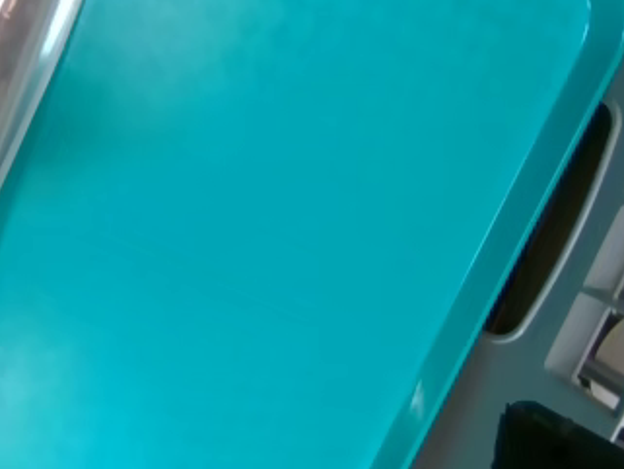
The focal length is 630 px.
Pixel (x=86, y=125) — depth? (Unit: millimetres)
271 mm
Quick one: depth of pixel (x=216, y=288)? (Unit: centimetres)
33.3 cm
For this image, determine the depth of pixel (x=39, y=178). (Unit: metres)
0.269 m
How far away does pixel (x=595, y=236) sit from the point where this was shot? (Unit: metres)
0.382 m
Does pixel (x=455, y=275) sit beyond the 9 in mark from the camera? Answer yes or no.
yes
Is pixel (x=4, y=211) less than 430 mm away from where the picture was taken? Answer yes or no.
yes
